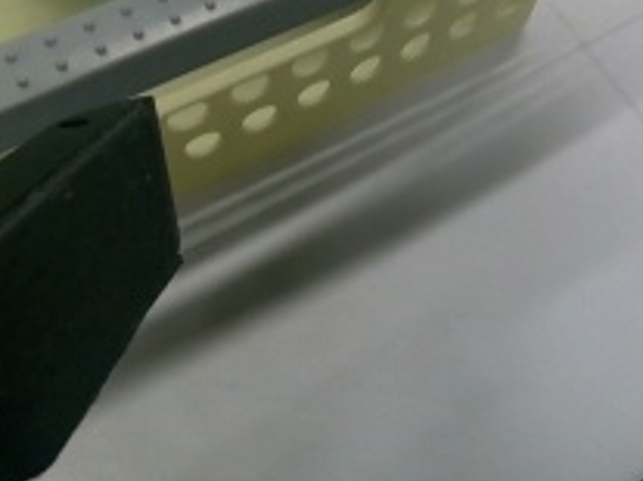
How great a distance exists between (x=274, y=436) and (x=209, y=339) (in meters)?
0.028

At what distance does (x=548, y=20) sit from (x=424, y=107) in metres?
0.050

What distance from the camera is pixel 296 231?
0.182 metres

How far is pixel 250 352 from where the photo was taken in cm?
17.2

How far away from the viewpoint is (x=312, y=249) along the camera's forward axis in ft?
0.589

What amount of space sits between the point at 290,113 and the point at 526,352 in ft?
0.278

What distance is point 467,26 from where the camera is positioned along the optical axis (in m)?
0.175

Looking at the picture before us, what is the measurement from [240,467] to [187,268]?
0.165 feet

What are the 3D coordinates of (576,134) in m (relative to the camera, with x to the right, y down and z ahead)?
(0.073, -0.030, 0.183)

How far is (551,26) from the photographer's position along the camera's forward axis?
195 millimetres

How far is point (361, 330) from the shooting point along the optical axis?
17.1 centimetres

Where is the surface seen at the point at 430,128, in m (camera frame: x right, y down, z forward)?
(0.031, -0.032, 0.187)

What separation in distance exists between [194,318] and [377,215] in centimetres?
5.3

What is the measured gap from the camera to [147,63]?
0.112 m

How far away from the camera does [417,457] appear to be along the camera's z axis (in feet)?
0.526

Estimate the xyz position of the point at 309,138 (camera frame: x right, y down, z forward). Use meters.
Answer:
(-0.003, -0.029, 0.190)

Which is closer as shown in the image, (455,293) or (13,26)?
(455,293)

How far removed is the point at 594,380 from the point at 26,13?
191 millimetres

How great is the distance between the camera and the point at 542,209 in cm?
17.7

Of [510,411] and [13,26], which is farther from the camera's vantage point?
[13,26]
